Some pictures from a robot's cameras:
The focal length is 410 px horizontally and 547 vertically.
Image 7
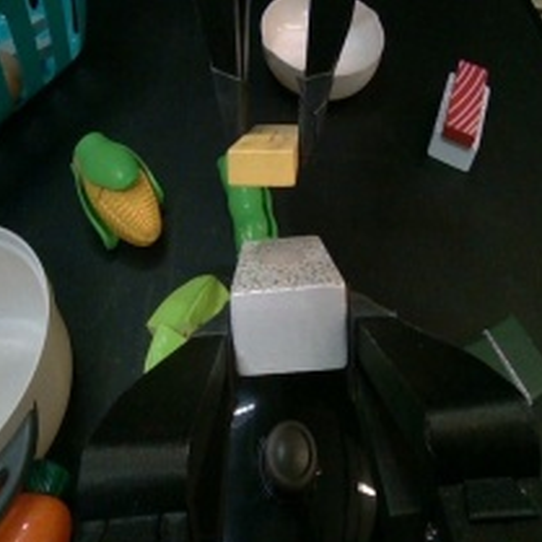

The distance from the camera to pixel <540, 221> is 34.3 cm.
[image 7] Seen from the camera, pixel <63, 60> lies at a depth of 40.1 cm.
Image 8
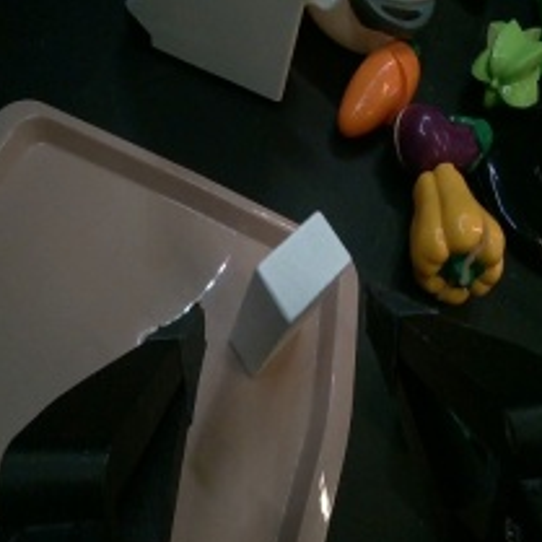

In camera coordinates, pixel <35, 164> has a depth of 23.8 cm.
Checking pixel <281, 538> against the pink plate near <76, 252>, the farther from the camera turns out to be the pink plate near <76, 252>.
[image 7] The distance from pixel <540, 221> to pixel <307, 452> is 26.9 cm.
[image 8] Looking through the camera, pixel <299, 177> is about 27.2 cm away.
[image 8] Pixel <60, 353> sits 20.8 cm from the camera.
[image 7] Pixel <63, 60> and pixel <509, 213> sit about 43.5 cm from each other.
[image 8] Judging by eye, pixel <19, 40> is 26.7 cm from the camera.
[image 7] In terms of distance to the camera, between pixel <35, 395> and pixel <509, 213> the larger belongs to pixel <509, 213>.
